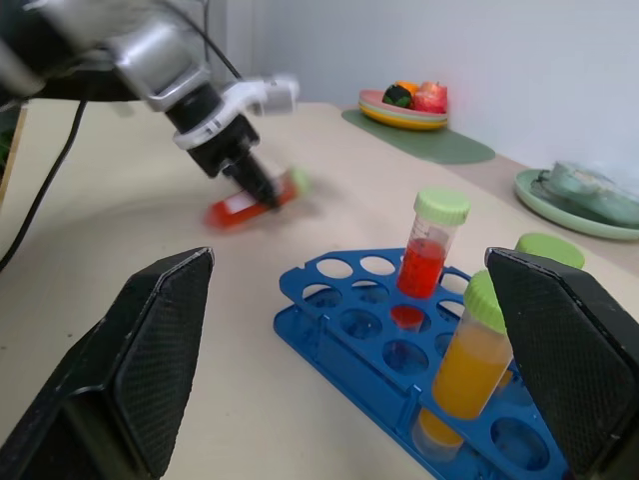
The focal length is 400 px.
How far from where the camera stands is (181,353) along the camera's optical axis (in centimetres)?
7.7

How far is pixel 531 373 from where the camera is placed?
0.081 meters

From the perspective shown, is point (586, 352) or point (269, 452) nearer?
point (586, 352)

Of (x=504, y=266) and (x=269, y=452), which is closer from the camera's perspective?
(x=504, y=266)

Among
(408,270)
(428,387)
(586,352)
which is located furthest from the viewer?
(408,270)

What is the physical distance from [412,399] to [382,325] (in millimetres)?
50

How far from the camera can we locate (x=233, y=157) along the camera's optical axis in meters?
0.365

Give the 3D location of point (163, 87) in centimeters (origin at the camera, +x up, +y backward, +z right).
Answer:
(11.7, -30.1, -12.0)

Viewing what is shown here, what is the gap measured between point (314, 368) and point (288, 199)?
0.200 m

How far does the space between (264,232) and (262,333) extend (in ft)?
0.451

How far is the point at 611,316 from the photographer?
0.064m

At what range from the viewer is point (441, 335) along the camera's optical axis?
0.254 m

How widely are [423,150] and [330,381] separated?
0.550m

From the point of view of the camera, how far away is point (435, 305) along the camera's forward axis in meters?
0.274

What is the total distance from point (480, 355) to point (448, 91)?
78.1cm

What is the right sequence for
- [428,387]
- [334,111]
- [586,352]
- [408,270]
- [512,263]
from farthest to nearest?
1. [334,111]
2. [408,270]
3. [428,387]
4. [512,263]
5. [586,352]

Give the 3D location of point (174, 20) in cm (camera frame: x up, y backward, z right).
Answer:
(16.6, -29.5, -11.0)

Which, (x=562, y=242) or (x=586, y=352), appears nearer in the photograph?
(x=586, y=352)

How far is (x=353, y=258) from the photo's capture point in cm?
31.2

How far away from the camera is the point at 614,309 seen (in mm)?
66

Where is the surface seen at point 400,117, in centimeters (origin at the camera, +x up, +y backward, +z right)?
(23.7, -76.5, 15.9)

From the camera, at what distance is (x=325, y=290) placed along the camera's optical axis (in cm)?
29.4

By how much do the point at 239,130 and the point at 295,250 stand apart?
4.83 inches
